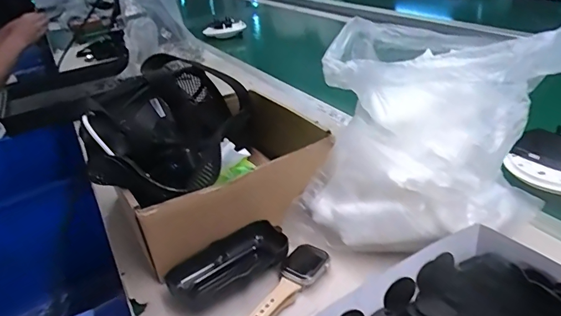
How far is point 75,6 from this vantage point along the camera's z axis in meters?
1.579

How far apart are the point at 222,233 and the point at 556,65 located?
1.042 ft

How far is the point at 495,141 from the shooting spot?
33.7 centimetres

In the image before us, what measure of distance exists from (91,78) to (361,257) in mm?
850

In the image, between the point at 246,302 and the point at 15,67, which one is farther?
the point at 15,67

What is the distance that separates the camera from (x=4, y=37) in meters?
1.137

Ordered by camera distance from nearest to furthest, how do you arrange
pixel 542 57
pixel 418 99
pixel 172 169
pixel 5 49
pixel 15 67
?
pixel 542 57 → pixel 418 99 → pixel 172 169 → pixel 5 49 → pixel 15 67

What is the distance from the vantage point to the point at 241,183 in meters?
0.386

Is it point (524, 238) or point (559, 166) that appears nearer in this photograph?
point (524, 238)

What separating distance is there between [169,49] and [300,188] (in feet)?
2.225

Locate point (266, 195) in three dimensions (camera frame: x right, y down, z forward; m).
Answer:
(-0.014, 0.036, 0.405)

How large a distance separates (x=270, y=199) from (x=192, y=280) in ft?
0.340

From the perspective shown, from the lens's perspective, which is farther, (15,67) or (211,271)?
(15,67)

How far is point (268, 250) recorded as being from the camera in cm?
40.6

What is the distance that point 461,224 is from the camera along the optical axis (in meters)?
0.358

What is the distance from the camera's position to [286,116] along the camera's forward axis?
609 millimetres

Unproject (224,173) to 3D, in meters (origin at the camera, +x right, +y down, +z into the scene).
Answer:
(-0.054, 0.015, 0.407)

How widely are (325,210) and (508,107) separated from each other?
18.3 centimetres

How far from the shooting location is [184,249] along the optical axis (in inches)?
15.06

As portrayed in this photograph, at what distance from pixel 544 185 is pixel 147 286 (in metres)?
0.409

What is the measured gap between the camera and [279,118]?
60.5 cm

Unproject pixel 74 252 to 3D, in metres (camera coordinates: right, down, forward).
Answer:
(-0.515, 0.236, 1.045)

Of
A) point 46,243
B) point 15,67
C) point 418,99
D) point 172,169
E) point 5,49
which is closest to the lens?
point 418,99
